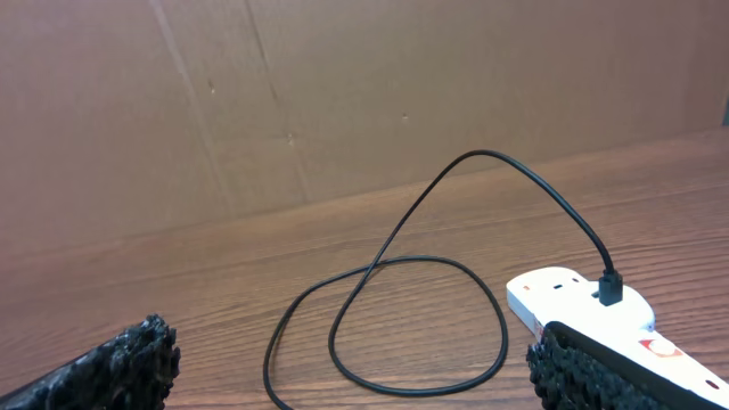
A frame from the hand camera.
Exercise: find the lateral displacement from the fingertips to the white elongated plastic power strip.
Right: 0.155 metres.
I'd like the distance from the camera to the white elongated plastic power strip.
0.303 metres.
